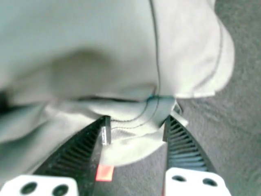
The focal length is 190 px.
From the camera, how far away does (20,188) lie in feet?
0.254

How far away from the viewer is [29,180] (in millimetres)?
82

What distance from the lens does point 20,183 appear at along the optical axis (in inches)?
3.15

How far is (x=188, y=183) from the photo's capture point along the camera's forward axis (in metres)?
0.084

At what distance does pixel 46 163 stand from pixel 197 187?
0.240 ft

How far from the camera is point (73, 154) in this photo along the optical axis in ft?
0.345

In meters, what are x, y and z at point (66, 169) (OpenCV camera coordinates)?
(-0.030, 0.038, 0.095)

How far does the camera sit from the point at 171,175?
0.288ft

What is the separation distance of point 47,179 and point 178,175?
0.060 m

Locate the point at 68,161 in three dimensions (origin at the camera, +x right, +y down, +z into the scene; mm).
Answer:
(-31, 35, 100)

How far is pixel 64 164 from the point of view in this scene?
0.098 metres

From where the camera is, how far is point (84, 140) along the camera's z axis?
0.118m

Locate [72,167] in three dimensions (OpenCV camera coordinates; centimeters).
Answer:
(-2.8, 3.8, 9.7)

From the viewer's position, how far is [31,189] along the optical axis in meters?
0.081
